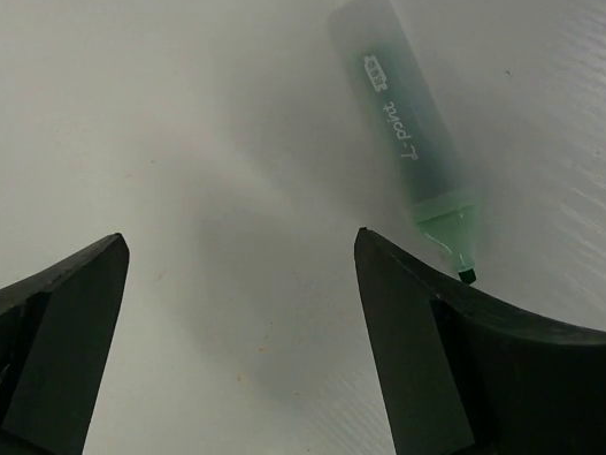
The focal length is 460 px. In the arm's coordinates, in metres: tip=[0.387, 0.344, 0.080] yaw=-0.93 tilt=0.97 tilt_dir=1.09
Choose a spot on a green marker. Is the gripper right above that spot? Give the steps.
Green marker: pixel (385, 77)
Going straight down, the gripper lands at: (304, 224)
Error right in the image ≈ 0.036 m
Error up in the image ≈ 0.055 m
Image right, in the arm's axes = (cos(yaw), sin(yaw)) = (cos(-0.93), sin(-0.93)) = (0.598, -0.802)
Image up, in the arm's axes = (-sin(yaw), cos(yaw)) = (0.802, 0.598)
Move = error right × image right + error up × image up = 0.036 × (0.598, -0.802) + 0.055 × (0.802, 0.598) = (0.066, 0.004) m
New position = tip + move = (0.387, 0.344) + (0.066, 0.004) = (0.453, 0.348) m
Distance to move = √(0.066² + 0.004²) = 0.066 m
Lined up (within 0.02 m)? 0.066 ≥ 0.02, so no
